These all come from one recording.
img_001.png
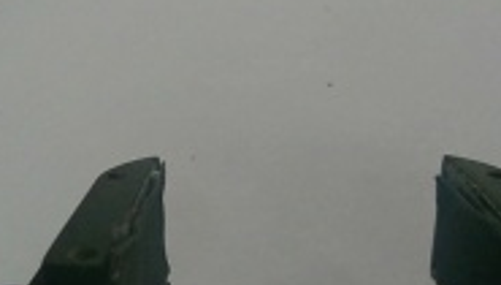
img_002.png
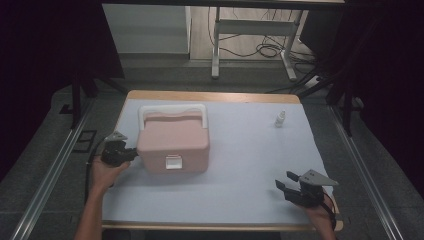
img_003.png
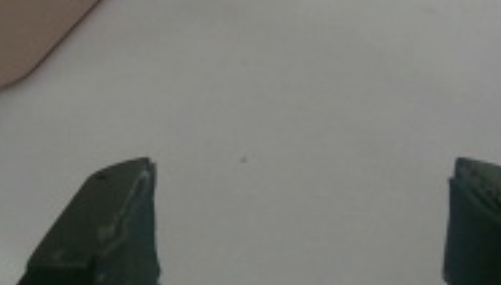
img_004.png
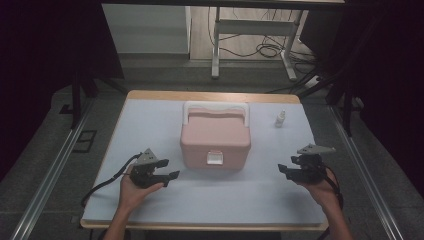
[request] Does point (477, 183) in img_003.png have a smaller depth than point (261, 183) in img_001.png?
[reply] Yes.
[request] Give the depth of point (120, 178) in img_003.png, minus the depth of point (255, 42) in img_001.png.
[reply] -4.2 in.
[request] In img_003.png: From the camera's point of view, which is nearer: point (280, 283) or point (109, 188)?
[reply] Point (109, 188).
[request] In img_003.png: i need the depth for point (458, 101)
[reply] 8.2 in.
